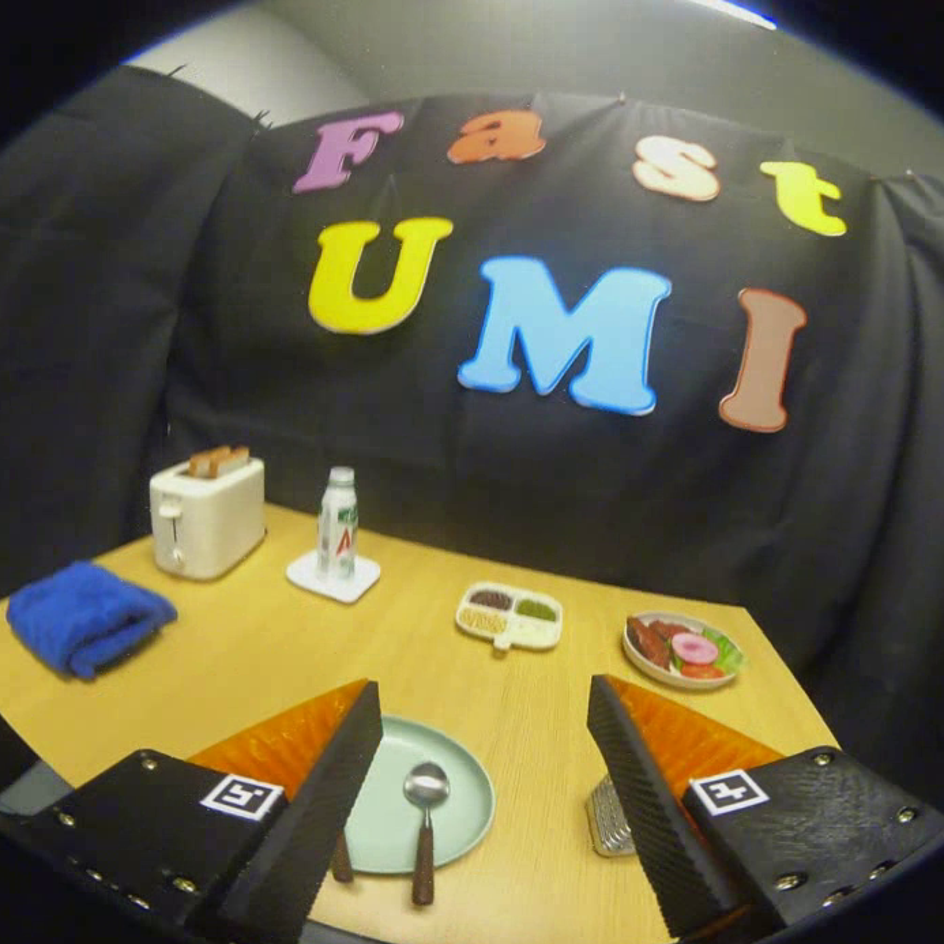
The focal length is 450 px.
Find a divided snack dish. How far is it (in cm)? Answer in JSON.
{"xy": [511, 615], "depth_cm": 66.1}
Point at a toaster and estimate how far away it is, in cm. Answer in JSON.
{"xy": [207, 516], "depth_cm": 58.3}
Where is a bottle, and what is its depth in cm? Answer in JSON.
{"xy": [338, 523], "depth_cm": 65.9}
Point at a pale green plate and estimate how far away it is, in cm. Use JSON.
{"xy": [469, 798], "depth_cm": 30.9}
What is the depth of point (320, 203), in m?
0.753
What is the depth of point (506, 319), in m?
0.754
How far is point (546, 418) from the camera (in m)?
0.794
